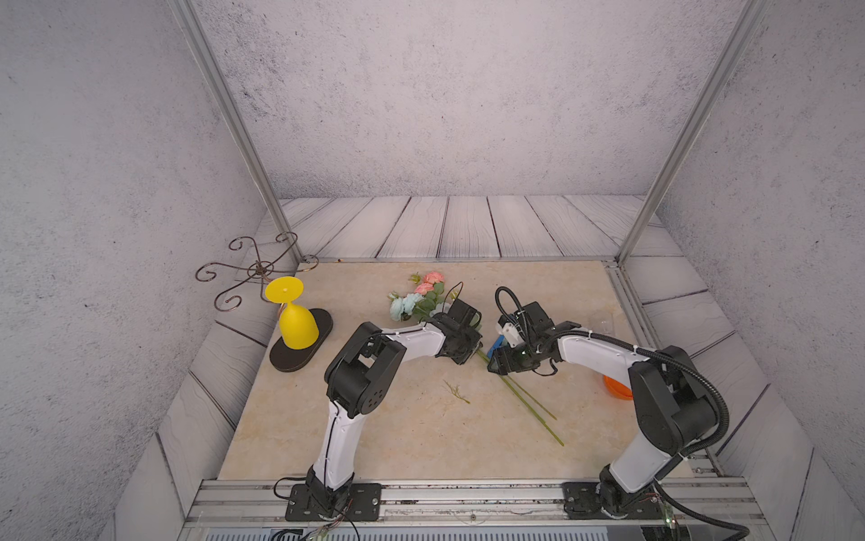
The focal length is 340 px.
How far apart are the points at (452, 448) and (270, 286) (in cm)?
56.3
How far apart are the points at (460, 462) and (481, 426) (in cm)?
9.8
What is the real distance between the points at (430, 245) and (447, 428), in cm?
63.3
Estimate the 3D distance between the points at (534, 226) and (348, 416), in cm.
88.3
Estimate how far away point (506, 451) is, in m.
0.819
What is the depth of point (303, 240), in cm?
120.7
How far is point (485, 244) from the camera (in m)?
1.230
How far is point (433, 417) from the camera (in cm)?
87.5
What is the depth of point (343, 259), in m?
1.270
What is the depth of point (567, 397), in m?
0.909
